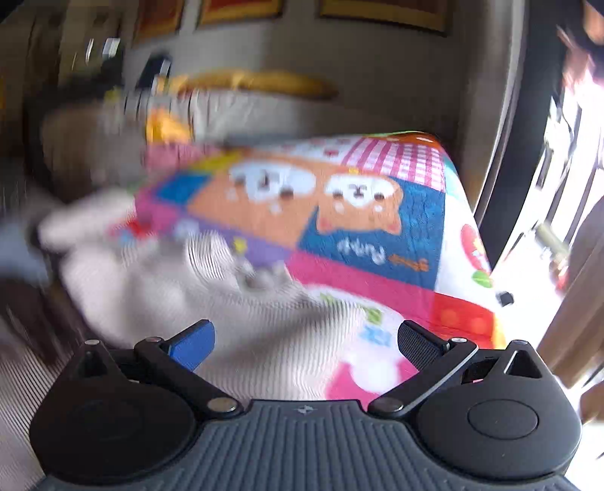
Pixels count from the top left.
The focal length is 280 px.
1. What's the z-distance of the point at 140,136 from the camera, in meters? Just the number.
1.247
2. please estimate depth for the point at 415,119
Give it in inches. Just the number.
43.7
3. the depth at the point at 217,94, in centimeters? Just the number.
124.6
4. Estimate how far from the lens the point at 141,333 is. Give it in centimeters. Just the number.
20.7
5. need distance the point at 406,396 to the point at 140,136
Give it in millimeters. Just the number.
1671
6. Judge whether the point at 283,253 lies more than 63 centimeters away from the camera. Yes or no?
no
